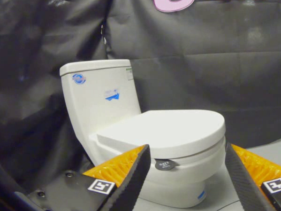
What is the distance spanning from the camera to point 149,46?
33.42 inches

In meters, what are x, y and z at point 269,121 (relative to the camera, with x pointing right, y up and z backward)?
(0.717, -0.130, -0.650)

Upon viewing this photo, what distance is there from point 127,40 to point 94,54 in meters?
0.232

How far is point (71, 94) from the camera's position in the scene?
1.764 feet

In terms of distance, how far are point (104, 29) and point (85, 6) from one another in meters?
0.248

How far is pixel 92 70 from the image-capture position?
0.588 meters

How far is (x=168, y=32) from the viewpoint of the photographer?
756mm

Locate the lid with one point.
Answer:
(169, 127)

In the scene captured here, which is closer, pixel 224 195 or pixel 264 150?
pixel 224 195

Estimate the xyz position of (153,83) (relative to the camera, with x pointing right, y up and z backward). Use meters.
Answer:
(0.075, 0.151, -0.899)

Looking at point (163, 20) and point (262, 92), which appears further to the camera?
point (163, 20)

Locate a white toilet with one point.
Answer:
(150, 134)

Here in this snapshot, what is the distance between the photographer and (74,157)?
2.443ft

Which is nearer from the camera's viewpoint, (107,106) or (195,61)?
(107,106)

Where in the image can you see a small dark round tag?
(166, 164)

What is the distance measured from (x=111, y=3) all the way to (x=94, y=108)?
840mm

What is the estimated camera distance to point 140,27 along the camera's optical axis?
83.7 centimetres

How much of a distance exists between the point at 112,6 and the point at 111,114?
0.833 metres

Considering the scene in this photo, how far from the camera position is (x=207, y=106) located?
0.793 metres

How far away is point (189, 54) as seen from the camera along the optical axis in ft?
2.424
